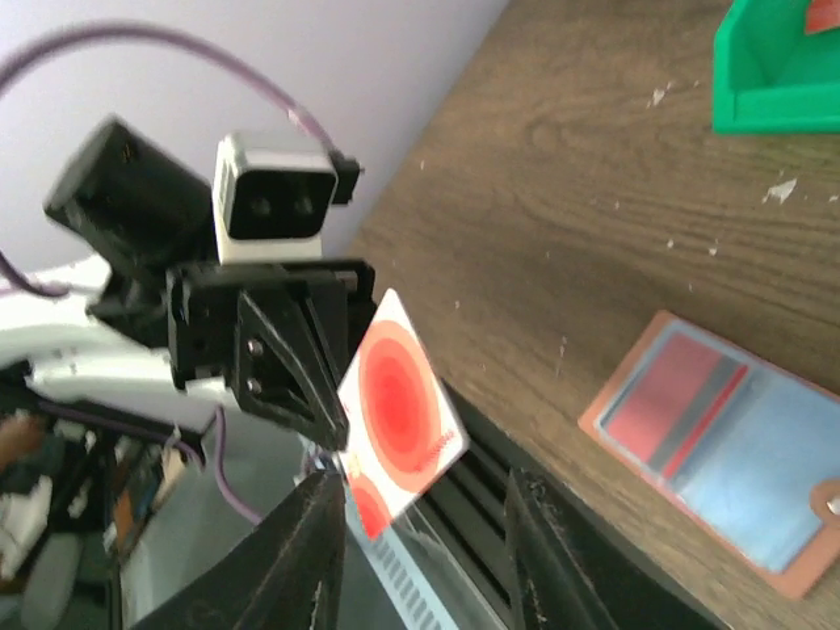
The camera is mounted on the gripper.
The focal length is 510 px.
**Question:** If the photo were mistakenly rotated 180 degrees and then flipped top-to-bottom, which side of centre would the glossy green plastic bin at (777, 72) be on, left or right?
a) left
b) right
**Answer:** a

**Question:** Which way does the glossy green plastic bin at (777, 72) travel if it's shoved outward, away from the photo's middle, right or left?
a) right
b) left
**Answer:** a

